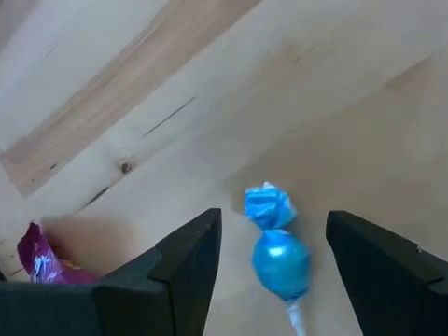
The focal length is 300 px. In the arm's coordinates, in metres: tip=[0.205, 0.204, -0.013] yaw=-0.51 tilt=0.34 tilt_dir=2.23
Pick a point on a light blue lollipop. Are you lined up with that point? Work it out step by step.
Light blue lollipop: pixel (274, 254)
Going straight down, the gripper lands at: (282, 223)
Gap right in the image ≈ -0.001 m
Gap up in the image ≈ -0.007 m
Image right, in the arm's axes = (cos(yaw), sin(yaw)) = (cos(-0.51), sin(-0.51)) = (0.873, -0.488)
Image up, in the arm's axes = (-sin(yaw), cos(yaw)) = (0.488, 0.873)
Move = gap right × image right + gap up × image up = -0.001 × (0.873, -0.488) + (-0.007) × (0.488, 0.873) = (-0.004, -0.006) m
New position = tip + move = (0.205, 0.204) + (-0.004, -0.006) = (0.201, 0.198) m
Distance to move = √((-0.004)² + (-0.006)²) = 0.007 m
Lined up (within 0.02 m)? 0.007 < 0.02, so yes
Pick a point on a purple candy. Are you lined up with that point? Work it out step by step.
Purple candy: pixel (42, 261)
Going straight down, the gripper lands at: (282, 223)
Gap right in the image ≈ -0.114 m
Gap up in the image ≈ -0.029 m
Image right, in the arm's axes = (cos(yaw), sin(yaw)) = (cos(-0.51), sin(-0.51)) = (0.873, -0.488)
Image up, in the arm's axes = (-sin(yaw), cos(yaw)) = (0.488, 0.873)
Move = gap right × image right + gap up × image up = -0.114 × (0.873, -0.488) + (-0.029) × (0.488, 0.873) = (-0.114, 0.030) m
New position = tip + move = (0.205, 0.204) + (-0.114, 0.030) = (0.091, 0.234) m
Distance to move = √((-0.114)² + 0.030²) = 0.118 m
Lined up (within 0.02 m)? 0.118 ≥ 0.02, so no
